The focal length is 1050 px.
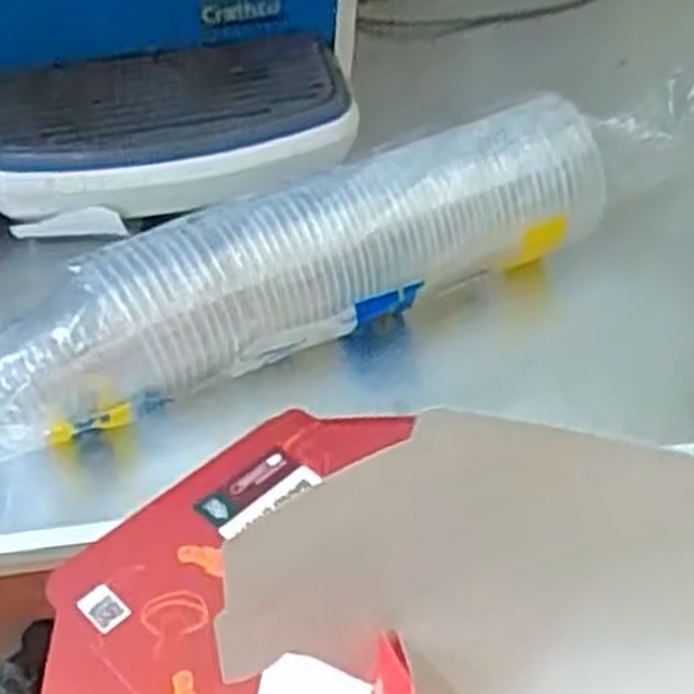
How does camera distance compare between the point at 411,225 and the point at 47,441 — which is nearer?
the point at 47,441

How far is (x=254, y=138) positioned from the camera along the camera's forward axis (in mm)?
713

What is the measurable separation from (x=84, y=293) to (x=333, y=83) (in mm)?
246

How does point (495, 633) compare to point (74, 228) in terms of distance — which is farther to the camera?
point (74, 228)

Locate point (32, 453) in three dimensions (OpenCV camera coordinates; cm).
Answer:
(-18.4, 6.2, 59.9)

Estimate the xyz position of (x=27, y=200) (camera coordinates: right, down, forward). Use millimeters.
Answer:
(-210, -94, 699)

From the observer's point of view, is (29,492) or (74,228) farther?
(74,228)

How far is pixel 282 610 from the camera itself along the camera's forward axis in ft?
1.251

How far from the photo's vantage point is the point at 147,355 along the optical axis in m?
0.603

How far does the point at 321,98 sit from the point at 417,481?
1.503 feet

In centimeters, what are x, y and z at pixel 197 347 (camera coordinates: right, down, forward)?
(-8.8, 0.1, 61.2)

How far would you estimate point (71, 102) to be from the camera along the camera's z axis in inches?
29.43

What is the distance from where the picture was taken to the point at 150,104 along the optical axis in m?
0.744

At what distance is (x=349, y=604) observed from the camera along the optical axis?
38.1 centimetres

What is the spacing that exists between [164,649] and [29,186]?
33.6 cm

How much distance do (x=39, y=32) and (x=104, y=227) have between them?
388 mm

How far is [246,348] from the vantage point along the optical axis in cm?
61.9

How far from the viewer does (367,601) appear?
383 millimetres

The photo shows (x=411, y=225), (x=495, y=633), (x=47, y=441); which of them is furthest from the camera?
(x=411, y=225)

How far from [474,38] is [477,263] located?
0.337m

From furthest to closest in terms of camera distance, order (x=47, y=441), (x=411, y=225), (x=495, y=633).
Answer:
1. (x=411, y=225)
2. (x=47, y=441)
3. (x=495, y=633)

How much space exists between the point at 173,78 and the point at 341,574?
0.487 meters

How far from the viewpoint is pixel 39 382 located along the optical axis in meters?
0.591
